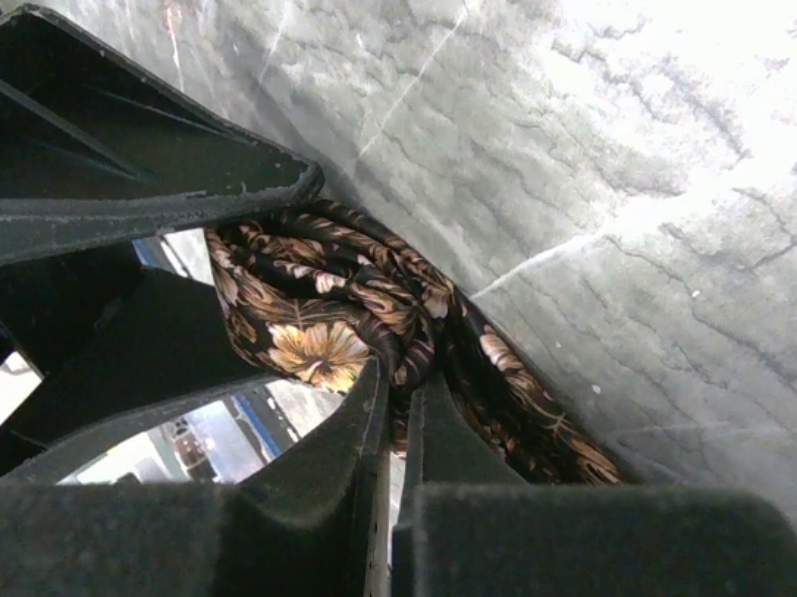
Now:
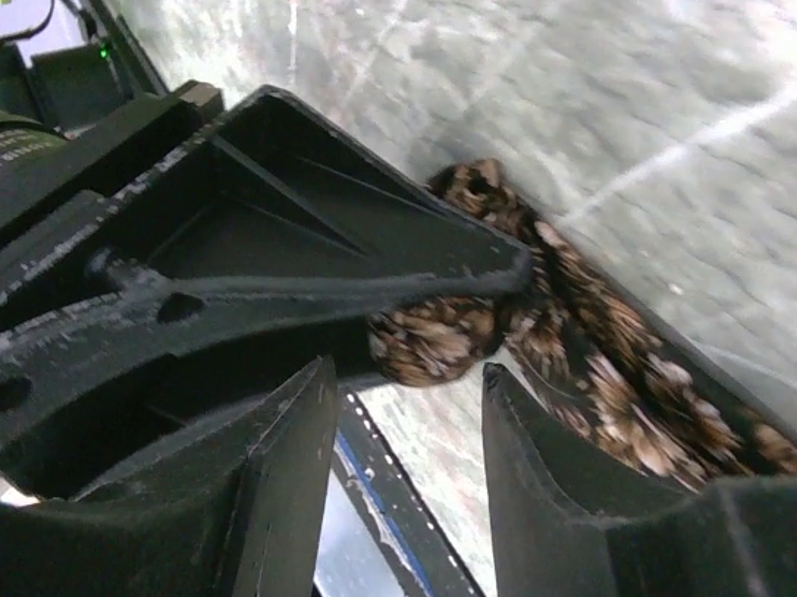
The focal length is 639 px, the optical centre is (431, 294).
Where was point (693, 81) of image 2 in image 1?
[590, 161]
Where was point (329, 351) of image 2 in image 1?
moved
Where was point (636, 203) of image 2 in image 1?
[546, 292]
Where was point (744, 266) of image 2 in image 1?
[669, 376]
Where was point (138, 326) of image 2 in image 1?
moved
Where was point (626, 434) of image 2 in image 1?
hidden
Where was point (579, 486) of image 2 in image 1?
on the gripper
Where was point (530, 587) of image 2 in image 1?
on the gripper
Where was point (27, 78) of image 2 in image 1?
out of view
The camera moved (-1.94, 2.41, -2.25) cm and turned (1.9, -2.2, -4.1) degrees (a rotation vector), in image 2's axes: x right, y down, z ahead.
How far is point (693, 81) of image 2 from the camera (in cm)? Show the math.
Same point in image 1: (590, 161)
Lens distortion: small
Corrected for the turn = (590, 161) rotated by (-1.9, 2.2, 4.1) degrees = (624, 194)
Disparity in y = 194 - 81 = 113 px
Pixels from centre = 194 - 294 = -100 px
Depth = (focal length * move down - pixels from centre * move ahead) / disparity = (639 * 2.41 - (-100) * (-2.25)) / 113 = (1539.99 - 225) / 113 = 1314.99 / 113 = 11.6 cm
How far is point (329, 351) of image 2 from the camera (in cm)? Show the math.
Same point in image 1: it moved, so can't triangulate
Depth ≈ 17.0 cm
